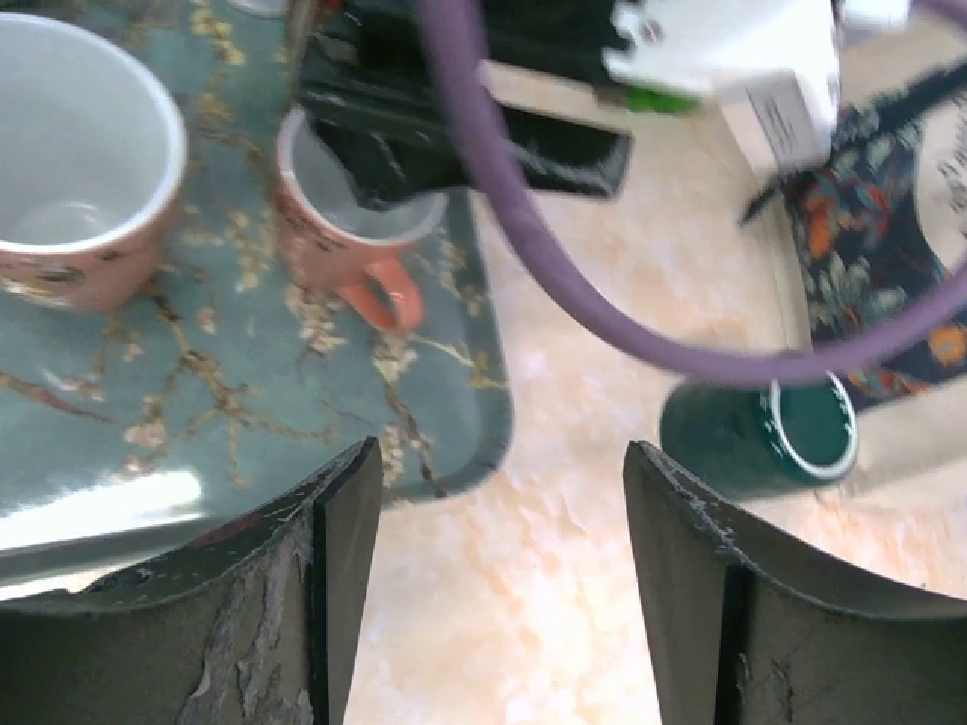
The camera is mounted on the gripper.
<question>In gripper-forward terms, how far away is the tray at pixel [77, 393] from the tips?
A: 4.5 cm
B: 8.9 cm
C: 17.7 cm
D: 2.3 cm</question>
<answer>B</answer>
<question>My fingers vs the tray at pixel [77, 393]: how far apart, left to right?
A: left 18.5 cm
B: right 18.5 cm</question>
<answer>A</answer>
